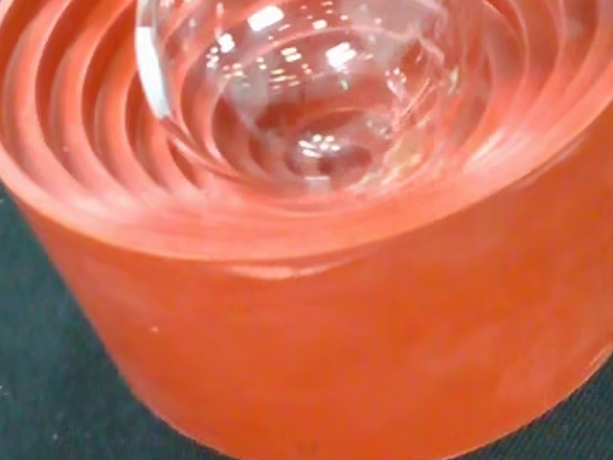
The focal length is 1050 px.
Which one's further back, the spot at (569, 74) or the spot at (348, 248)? The spot at (569, 74).
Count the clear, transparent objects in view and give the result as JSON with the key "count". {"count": 1}
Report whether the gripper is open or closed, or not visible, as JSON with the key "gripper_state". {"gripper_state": "not visible"}
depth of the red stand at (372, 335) Approx. 0.123 meters.
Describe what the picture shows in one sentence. A close-up shows a clear, rounded glass object resting in an orange-red holder with concentric ridges inside, which sits on a dark fabric-like surface.
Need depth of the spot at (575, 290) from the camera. Approx. 0.134 meters.
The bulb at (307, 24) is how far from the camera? Approx. 0.141 meters.
